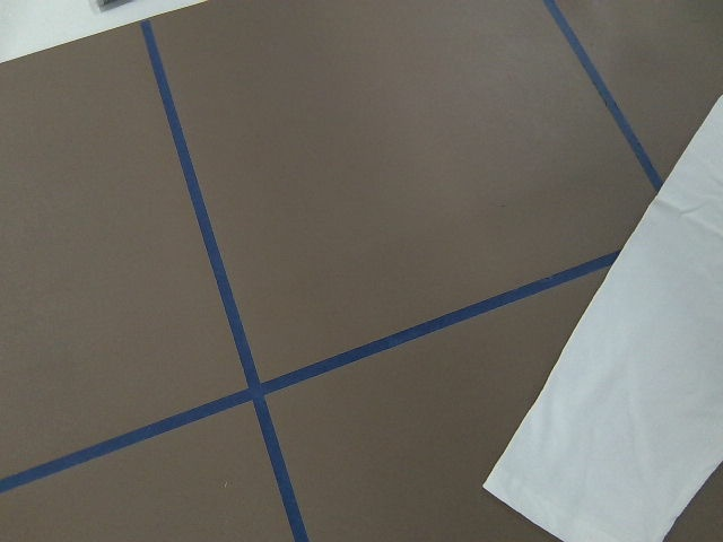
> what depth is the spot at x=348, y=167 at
0.488 m, roughly.
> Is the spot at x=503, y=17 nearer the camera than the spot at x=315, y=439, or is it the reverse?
The spot at x=315, y=439 sits closer.
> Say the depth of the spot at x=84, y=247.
Depth: 0.467 m.
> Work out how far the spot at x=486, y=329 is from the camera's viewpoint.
It's about 0.442 m away.
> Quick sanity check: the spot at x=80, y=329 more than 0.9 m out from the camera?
no
